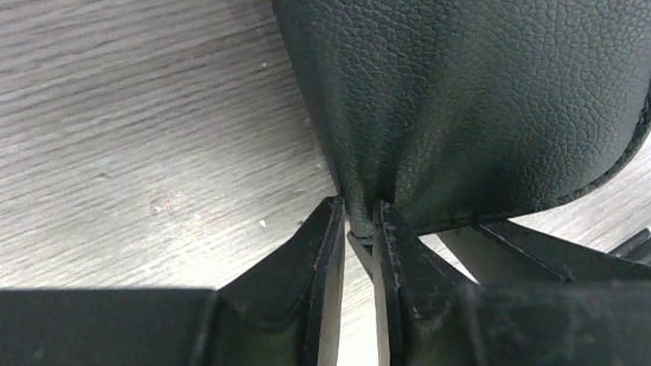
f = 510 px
(1) my fingertips and the case at (x=479, y=37): how far apart? In cm, please.
Solution: 6 centimeters
